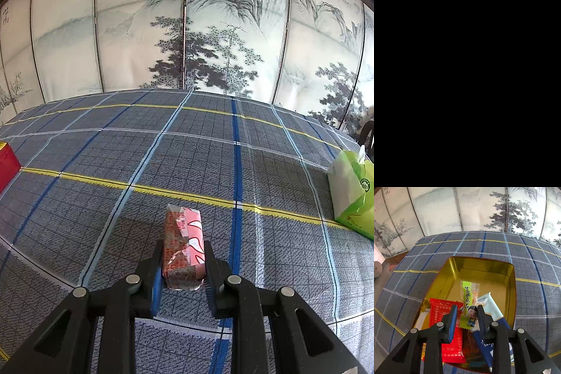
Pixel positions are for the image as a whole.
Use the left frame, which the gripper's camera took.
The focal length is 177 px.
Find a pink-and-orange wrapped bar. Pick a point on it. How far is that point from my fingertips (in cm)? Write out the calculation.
Where the fingertips would meet: at (183, 247), depth ≈ 12.9 cm
Pink-and-orange wrapped bar: at (184, 241), depth ≈ 10.1 cm
Ahead = object depth - fingertip depth = 10.1 - 12.9 = -2.8 cm
Right of the fingertips ≈ 0.0 cm
Down from the fingertips ≈ -1.1 cm
Distance = √(ahead² + right² + down²) = √((-2.8)² + 0.0² + (-1.1)²) = 3.0 cm
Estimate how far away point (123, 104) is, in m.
0.325
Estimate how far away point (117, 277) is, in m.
0.112
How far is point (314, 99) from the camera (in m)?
0.659
